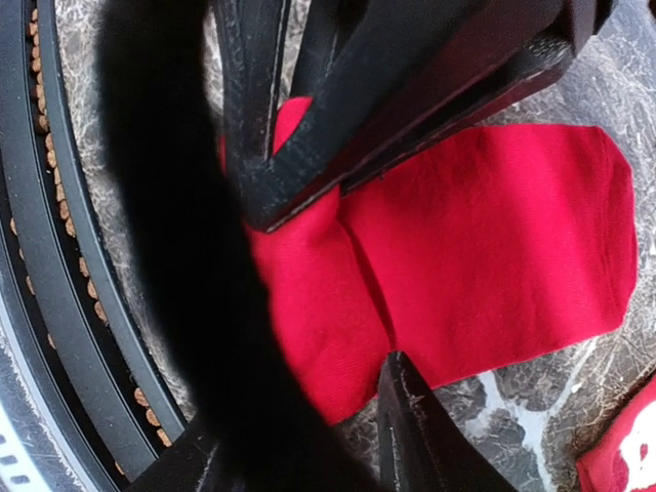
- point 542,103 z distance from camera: 11 centimetres
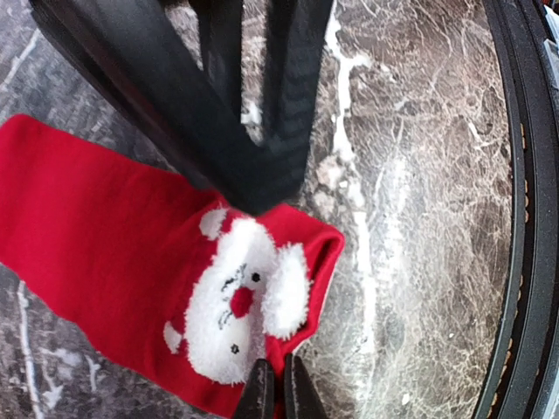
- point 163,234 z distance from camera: 12 centimetres
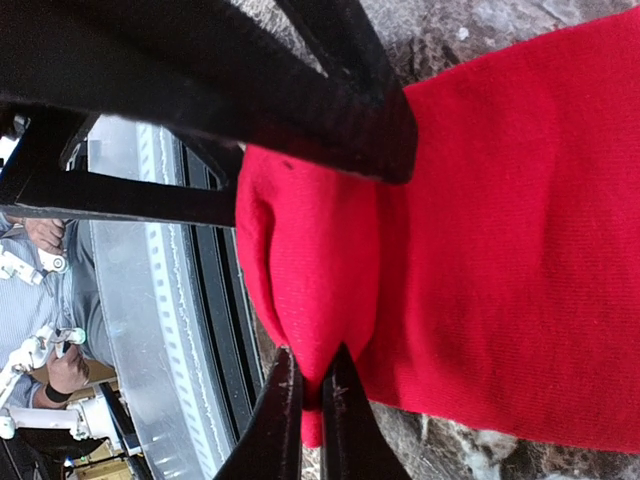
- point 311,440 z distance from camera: 7 centimetres
